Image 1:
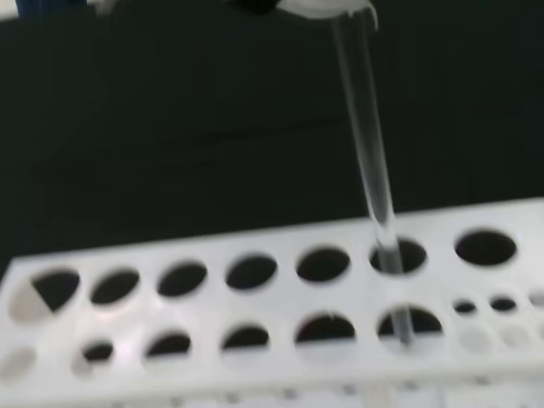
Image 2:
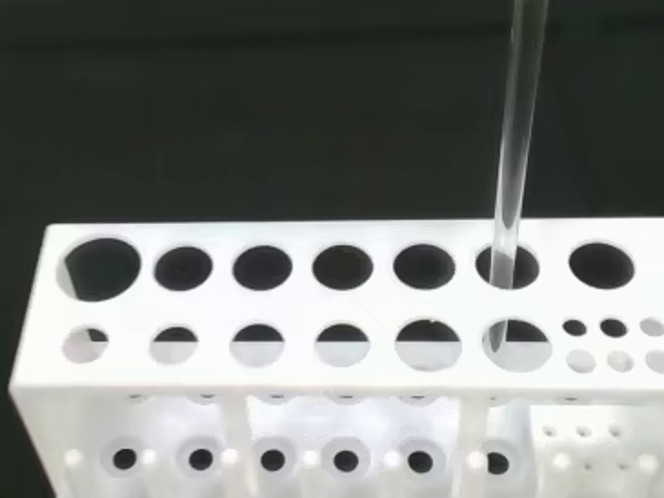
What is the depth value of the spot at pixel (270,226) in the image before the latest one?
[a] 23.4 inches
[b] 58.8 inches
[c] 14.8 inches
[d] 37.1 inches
c
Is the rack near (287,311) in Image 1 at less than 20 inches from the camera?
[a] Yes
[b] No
a
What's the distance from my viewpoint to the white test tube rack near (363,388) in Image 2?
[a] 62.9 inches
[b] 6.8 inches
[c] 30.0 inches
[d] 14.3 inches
d
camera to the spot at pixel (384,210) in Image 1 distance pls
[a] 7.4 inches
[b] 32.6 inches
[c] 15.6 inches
a
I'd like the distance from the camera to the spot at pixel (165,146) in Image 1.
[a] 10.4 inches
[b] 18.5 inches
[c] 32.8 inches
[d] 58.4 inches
b
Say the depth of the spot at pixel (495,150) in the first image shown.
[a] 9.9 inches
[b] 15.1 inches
b
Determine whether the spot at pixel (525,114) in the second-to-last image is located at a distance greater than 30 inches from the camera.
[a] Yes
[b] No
b
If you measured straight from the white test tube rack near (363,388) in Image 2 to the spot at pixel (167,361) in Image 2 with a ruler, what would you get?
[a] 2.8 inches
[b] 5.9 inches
a
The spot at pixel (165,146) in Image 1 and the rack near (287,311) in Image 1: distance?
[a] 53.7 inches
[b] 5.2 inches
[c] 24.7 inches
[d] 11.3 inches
d
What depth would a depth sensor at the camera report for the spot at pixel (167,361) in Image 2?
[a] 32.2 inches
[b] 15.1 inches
b
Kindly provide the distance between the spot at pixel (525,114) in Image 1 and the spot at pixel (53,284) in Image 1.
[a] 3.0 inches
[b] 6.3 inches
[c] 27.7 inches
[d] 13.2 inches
d
